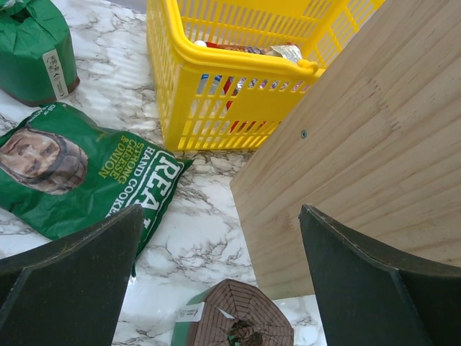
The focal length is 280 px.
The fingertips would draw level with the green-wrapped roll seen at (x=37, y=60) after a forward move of 25.4 centimeters.
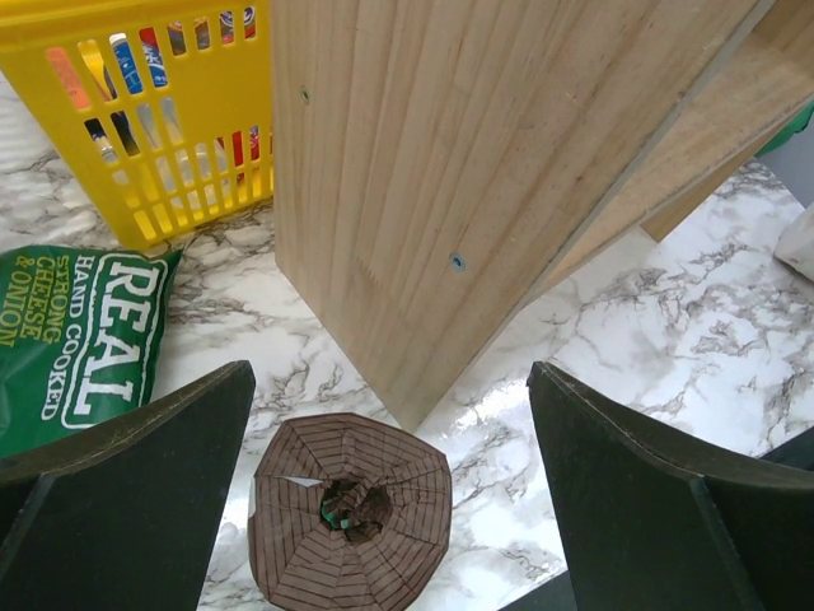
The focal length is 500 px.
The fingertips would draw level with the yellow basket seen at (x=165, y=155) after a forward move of 22.9 centimeters.
